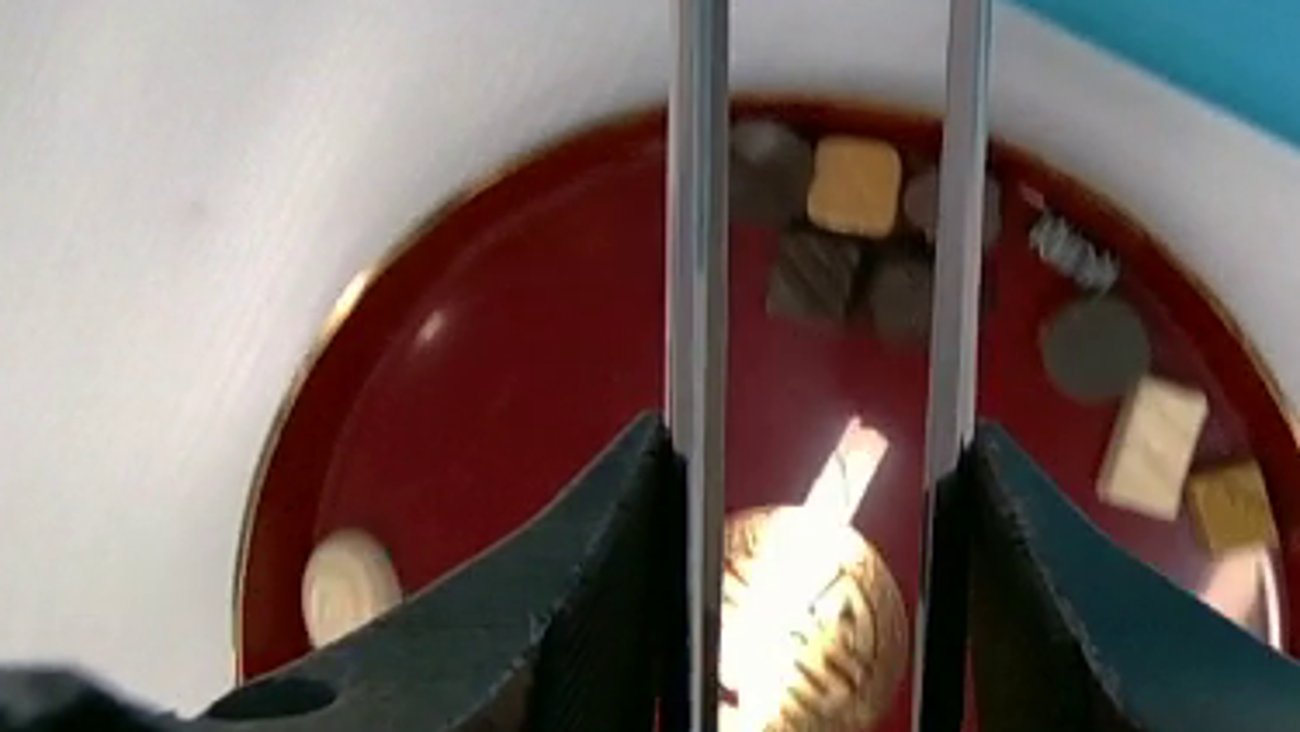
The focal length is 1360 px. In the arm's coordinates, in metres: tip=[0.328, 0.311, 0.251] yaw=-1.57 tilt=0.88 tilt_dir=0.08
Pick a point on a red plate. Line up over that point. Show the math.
Red plate: at (476, 369)
Going straight down, the gripper lands at: (909, 351)
Gap right in the image ≈ -0.123 m
Gap up in the image ≈ -0.006 m
Image right, in the arm's axes = (cos(yaw), sin(yaw)) = (cos(-1.57), sin(-1.57)) = (0.001, -1.000)
Image up, in the arm's axes = (-sin(yaw), cos(yaw)) = (1.000, 0.001)
Move = gap right * image right + gap up * image up = -0.123 * (0.001, -1.000) + (-0.006) * (1.000, 0.001) = (-0.006, 0.123) m
Target = tip + move = (0.328, 0.311) + (-0.006, 0.123) = (0.322, 0.434) m
Distance to move = sqrt((-0.006)^2 + 0.123^2) = 0.123 m
Lined up before the move (within 0.02 m)? 0.123 >= 0.02, so no
